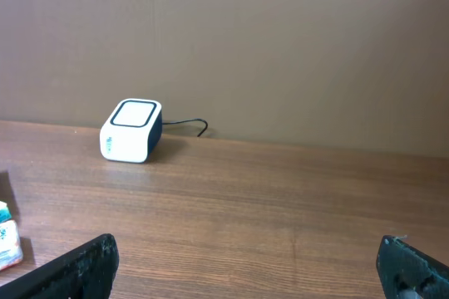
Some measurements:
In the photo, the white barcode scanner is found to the left of the gripper.
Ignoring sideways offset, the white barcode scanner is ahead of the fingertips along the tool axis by 38.2cm.
